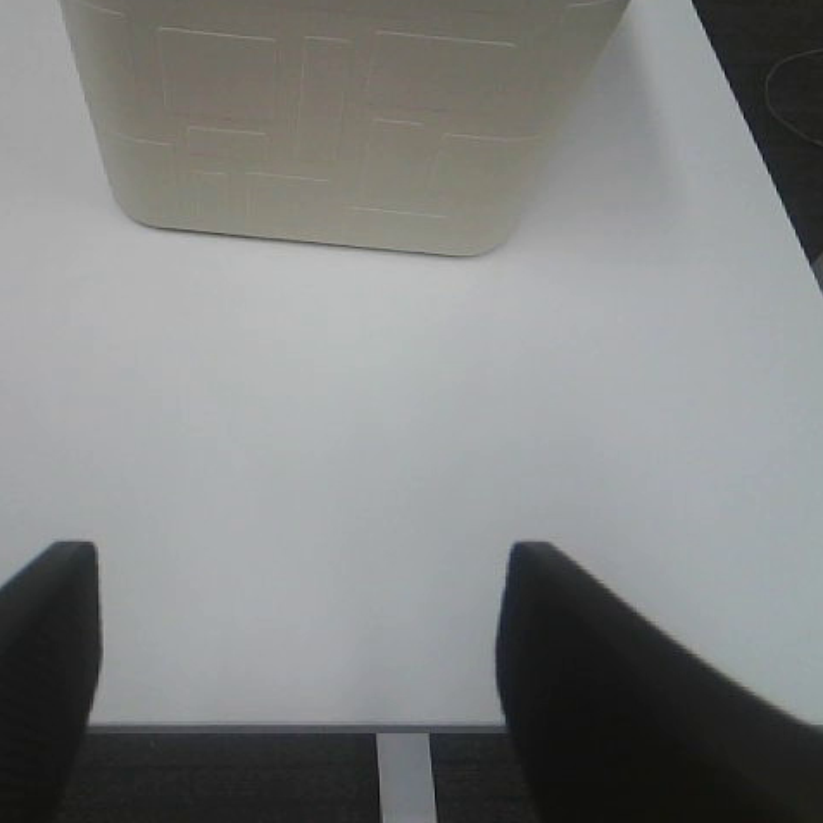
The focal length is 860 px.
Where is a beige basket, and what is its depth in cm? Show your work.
Position in the image: (344, 114)
Endpoints: (94, 125), (556, 125)
Size in pixels = 556 - 94 = 462 px
Real size ~ 20.4 cm
Depth = focal length * real size / size in pixels = 860 * 20.4 / 462 = 38.0 cm
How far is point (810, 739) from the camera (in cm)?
7.3
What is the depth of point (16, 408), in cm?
39.9
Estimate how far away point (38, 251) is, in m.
0.45
